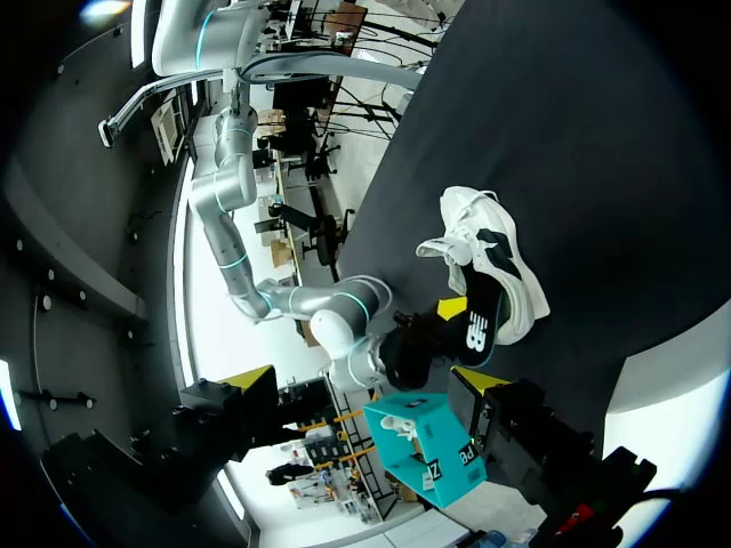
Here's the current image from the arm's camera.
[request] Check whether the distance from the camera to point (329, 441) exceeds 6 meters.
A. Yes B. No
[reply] B.
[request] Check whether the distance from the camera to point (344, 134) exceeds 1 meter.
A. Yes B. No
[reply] A.
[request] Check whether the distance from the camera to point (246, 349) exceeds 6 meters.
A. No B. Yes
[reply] A.
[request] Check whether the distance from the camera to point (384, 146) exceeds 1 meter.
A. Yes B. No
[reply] A.
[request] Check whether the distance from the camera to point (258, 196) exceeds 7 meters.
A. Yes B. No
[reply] B.
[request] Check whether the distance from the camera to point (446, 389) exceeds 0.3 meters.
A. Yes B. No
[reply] A.
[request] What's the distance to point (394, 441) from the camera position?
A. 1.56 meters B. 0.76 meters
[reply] B.
